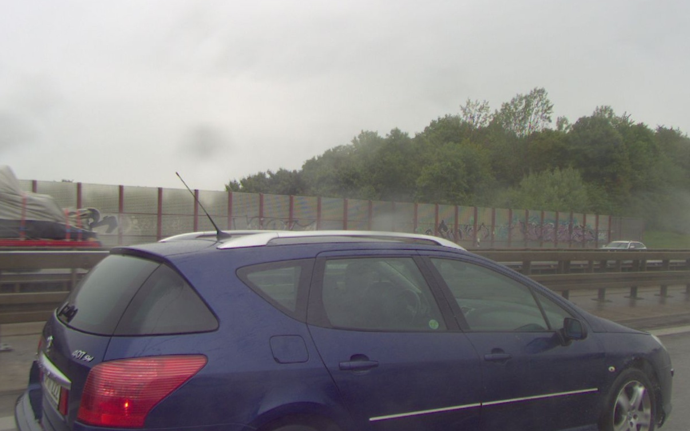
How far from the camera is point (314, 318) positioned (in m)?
2.61

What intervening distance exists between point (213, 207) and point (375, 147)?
135 feet

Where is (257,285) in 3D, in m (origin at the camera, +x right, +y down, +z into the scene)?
(-0.40, 0.30, 2.51)

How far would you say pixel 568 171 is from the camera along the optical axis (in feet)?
213

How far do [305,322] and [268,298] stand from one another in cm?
24

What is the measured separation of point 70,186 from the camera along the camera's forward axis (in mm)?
13994

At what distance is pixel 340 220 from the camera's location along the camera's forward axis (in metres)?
35.3

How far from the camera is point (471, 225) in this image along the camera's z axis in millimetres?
42949

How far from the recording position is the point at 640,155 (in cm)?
7573

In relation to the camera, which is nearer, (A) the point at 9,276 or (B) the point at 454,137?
(A) the point at 9,276

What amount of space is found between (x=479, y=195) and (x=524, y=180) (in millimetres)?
5732

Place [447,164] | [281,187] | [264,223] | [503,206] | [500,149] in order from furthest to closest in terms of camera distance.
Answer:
1. [500,149]
2. [281,187]
3. [503,206]
4. [447,164]
5. [264,223]

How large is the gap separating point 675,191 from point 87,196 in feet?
268

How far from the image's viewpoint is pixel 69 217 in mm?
13943

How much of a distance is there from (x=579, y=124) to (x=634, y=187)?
394 inches

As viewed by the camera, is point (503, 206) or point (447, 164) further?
point (503, 206)

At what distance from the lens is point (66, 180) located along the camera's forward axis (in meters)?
14.0

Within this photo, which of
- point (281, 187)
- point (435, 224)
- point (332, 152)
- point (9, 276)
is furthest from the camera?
point (332, 152)

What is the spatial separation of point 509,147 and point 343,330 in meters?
74.8

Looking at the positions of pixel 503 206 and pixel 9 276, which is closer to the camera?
pixel 9 276

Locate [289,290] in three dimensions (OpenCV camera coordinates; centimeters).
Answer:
(-27, 35, 269)

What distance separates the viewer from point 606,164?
71.5 metres

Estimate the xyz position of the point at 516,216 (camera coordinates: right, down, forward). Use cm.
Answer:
(1328, 17, 4610)
